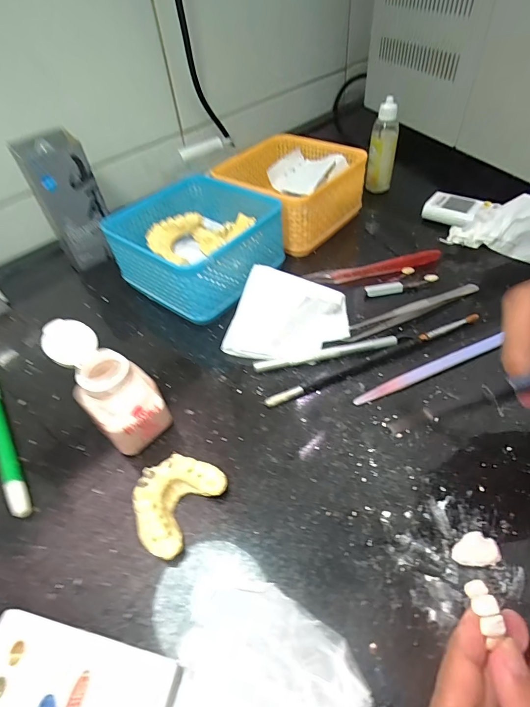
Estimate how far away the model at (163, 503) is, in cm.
22.4
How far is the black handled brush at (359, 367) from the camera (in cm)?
29.5
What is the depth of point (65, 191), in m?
0.366
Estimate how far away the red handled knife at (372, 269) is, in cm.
36.5
